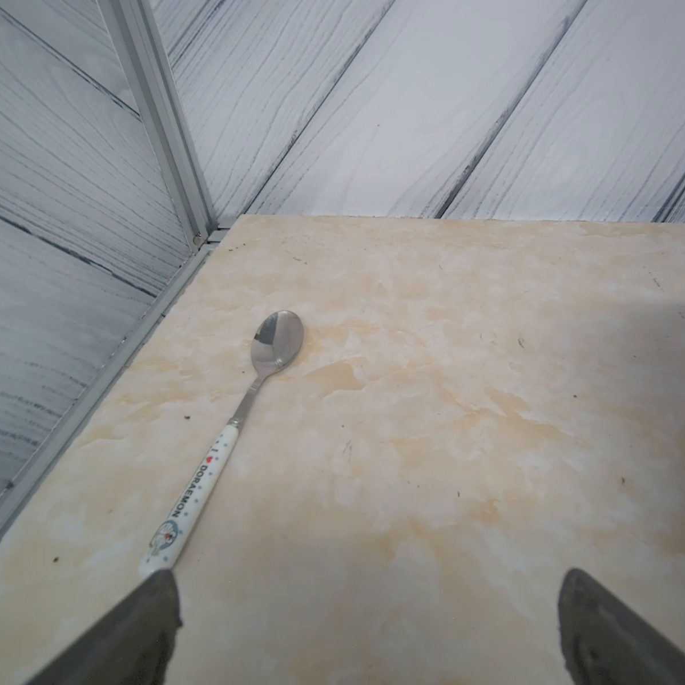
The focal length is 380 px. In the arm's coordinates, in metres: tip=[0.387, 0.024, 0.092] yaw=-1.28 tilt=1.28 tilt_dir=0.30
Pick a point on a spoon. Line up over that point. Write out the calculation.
Spoon: pixel (278, 343)
Spot straight below the gripper: (363, 660)
Error right in the image ≈ -0.053 m
Error up in the image ≈ 0.161 m
Image right, in the arm's axes = (cos(yaw), sin(yaw)) = (cos(-1.28), sin(-1.28)) = (0.287, -0.958)
Image up, in the arm's axes = (-sin(yaw), cos(yaw)) = (0.958, 0.287)
Move = error right × image right + error up × image up = -0.053 × (0.287, -0.958) + 0.161 × (0.958, 0.287) = (0.139, 0.097) m
Target = tip + move = (0.387, 0.024) + (0.139, 0.097) = (0.526, 0.121) m
Distance to move = √(0.139² + 0.097²) = 0.169 m
Lined up before the move (within 0.02 m)? 0.169 ≥ 0.02, so no
